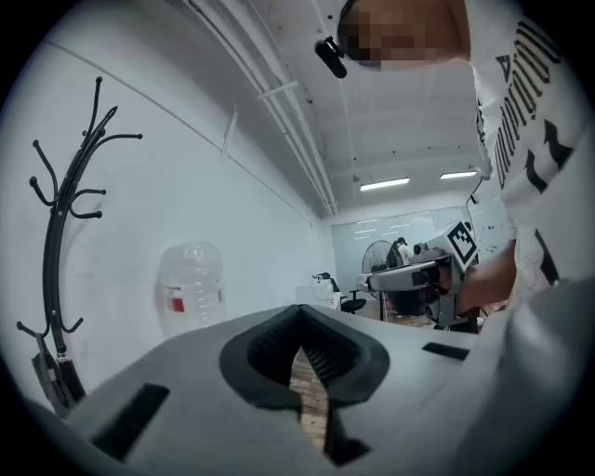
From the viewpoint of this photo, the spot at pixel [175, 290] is forty-one centimetres away.
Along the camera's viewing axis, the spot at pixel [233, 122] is one hundred three centimetres out.
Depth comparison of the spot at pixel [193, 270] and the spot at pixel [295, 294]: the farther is the spot at pixel [295, 294].
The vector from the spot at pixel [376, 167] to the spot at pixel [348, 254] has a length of two hundred thirty-eight centimetres.
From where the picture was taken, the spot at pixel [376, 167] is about three hundred eleven centimetres away.
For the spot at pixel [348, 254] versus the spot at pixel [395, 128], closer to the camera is the spot at pixel [395, 128].
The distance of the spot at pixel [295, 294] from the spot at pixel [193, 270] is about one hundred fifty-five centimetres.
